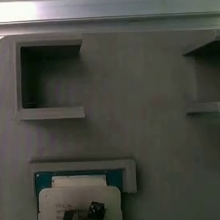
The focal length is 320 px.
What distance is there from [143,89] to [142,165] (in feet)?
0.140

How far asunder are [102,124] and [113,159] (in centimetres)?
2.1

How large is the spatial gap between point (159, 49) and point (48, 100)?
0.070 metres

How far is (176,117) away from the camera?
0.192m

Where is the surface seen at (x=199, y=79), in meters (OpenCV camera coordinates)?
(0.051, -0.018, 0.193)

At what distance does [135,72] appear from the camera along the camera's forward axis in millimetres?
188

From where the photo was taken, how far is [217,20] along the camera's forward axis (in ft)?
0.671

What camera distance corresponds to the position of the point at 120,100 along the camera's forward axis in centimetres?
18.7

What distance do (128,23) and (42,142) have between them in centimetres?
8.7

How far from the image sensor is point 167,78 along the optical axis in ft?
0.625

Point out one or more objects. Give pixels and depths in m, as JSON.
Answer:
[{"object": "cpu", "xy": [56, 199], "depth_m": 0.166}]

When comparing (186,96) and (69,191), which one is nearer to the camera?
(69,191)

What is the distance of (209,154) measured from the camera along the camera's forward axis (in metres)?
0.195

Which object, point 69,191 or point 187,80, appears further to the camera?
point 187,80

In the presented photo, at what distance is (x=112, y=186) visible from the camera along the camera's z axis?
171 millimetres

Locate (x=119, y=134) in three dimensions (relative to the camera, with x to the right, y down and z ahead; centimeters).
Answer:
(0.5, 1.4, 18.7)

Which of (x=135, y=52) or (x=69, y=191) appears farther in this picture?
(x=135, y=52)

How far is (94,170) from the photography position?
0.567 feet
